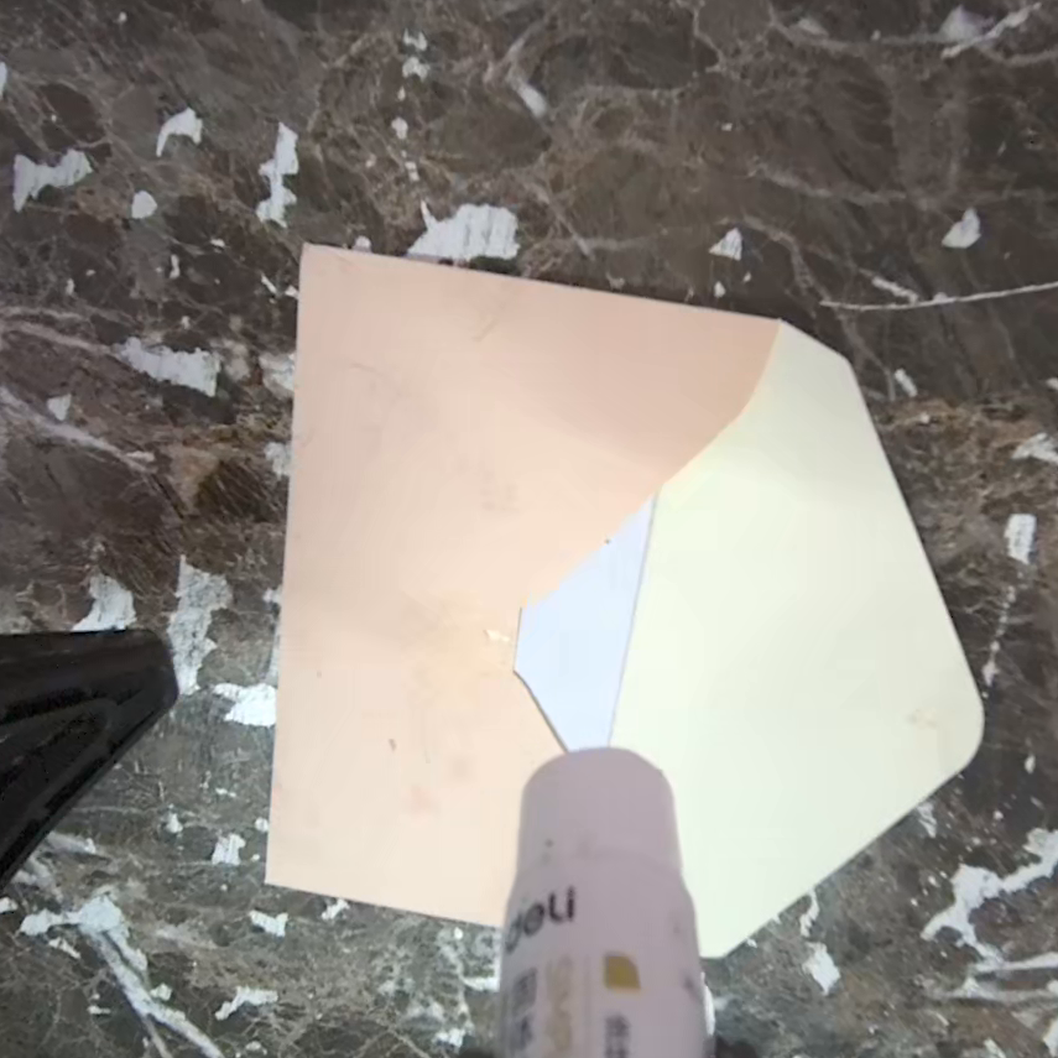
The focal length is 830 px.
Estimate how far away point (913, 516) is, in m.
0.202
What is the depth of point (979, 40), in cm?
17.9
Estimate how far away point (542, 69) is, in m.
0.185
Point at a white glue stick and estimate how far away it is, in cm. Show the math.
Location: (603, 1048)
Opposite edges: (500, 1015), (704, 1015)
Span in pixels = 704 - 500 = 204 px
Actual span ≈ 2.2 cm
Depth = focal length × actual span / span in pixels = 830 × 2.2 / 204 = 9.0 cm
